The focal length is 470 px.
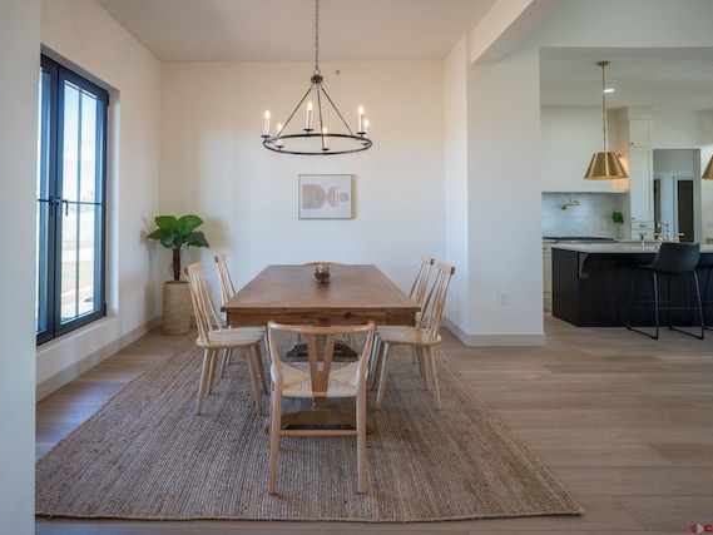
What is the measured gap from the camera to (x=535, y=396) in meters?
3.17

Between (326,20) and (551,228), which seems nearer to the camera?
(326,20)

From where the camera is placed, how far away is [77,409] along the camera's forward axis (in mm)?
2833

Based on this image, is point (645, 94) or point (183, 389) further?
point (645, 94)

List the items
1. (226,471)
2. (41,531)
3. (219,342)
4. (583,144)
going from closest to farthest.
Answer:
(41,531) < (226,471) < (219,342) < (583,144)

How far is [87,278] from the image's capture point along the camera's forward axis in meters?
3.89

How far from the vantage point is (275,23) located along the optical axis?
4.25 m

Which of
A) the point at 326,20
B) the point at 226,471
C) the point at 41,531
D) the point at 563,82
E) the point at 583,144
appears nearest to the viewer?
the point at 41,531

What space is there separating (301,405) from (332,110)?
3.55 metres

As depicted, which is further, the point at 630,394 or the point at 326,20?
the point at 326,20

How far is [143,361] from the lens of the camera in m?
3.89

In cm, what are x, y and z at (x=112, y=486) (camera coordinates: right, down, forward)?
(-104, 94, 196)

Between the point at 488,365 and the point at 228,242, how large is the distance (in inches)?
122

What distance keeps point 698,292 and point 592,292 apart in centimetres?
98

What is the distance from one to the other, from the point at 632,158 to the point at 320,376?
25.0ft

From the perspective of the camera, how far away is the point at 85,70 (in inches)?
142

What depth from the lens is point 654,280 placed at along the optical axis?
5149mm

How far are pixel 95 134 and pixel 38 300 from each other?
1.64m

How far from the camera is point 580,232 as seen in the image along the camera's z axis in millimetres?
8049

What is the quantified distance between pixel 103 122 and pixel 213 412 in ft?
9.62

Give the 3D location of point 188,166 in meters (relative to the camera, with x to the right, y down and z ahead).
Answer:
(-1.91, -1.15, 5.24)

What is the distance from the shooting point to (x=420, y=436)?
251cm

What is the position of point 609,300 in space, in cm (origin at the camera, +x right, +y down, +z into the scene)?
(291, 38, 549)
